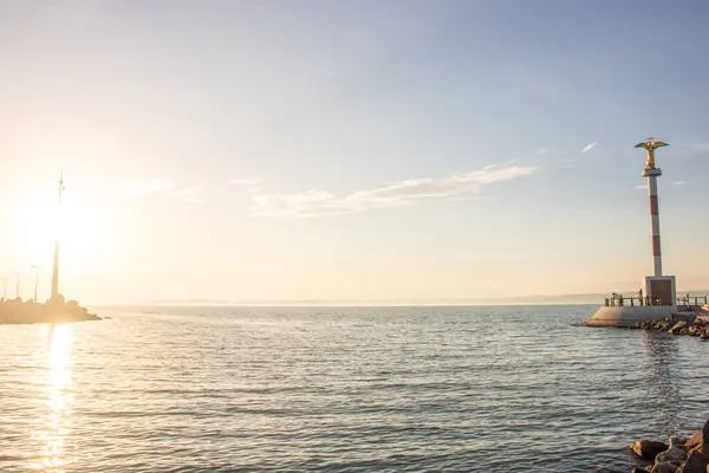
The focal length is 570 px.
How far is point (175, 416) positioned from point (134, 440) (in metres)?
4.45

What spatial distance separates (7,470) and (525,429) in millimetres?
19950

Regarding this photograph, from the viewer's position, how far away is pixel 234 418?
27.2 m

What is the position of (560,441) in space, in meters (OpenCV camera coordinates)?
(8.23, 8.18, 22.64)

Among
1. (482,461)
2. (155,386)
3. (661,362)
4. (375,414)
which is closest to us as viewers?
(482,461)

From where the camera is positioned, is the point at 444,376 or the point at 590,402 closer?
the point at 590,402

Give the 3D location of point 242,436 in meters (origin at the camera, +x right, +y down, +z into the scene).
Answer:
(-4.63, 8.30, 23.50)

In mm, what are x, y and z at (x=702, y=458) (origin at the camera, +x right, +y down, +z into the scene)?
(10073, 6413, 16422)

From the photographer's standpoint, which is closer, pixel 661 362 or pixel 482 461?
pixel 482 461

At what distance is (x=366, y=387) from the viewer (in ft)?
119

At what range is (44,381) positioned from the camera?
41.1 m

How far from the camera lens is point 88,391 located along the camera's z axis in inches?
1419

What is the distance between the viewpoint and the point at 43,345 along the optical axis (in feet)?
247

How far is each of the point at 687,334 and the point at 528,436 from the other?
62.7 m

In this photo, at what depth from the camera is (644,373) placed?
41.4m

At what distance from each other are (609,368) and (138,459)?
3646 cm

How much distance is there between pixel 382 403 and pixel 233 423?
329 inches

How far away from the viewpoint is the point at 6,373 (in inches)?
1800

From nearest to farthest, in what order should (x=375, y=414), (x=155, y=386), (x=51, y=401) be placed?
(x=375, y=414)
(x=51, y=401)
(x=155, y=386)

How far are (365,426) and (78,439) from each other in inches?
476

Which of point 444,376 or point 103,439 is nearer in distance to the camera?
point 103,439

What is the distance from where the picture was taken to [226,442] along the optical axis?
74.5ft

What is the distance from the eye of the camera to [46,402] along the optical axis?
105 ft
